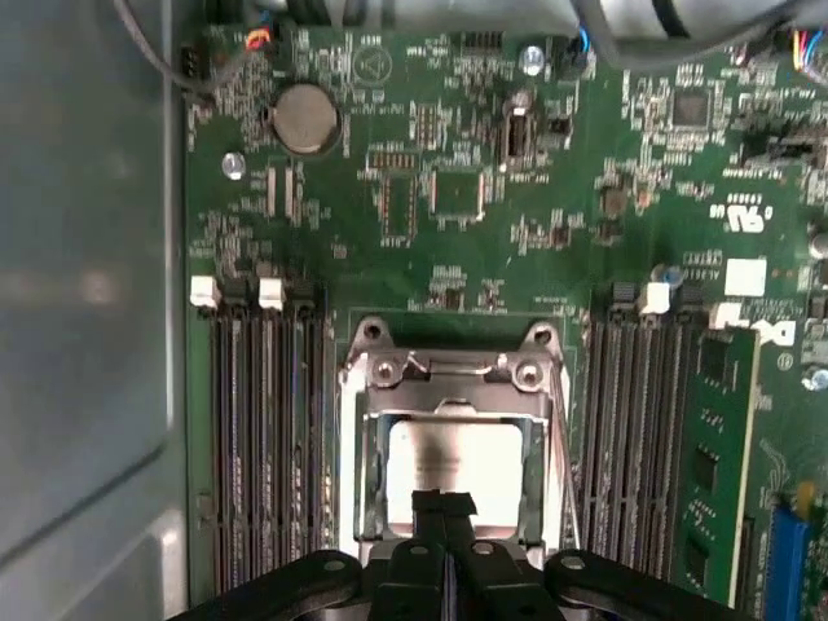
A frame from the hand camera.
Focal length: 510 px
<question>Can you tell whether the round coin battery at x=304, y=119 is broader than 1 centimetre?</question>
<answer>Yes</answer>
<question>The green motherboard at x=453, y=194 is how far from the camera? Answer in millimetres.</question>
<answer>Approximately 168 millimetres</answer>
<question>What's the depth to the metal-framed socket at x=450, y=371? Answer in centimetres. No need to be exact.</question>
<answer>Approximately 17 centimetres</answer>
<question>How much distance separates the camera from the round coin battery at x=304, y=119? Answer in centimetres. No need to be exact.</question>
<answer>Approximately 16 centimetres</answer>
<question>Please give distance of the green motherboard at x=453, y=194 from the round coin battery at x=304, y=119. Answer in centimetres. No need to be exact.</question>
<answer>Approximately 5 centimetres</answer>
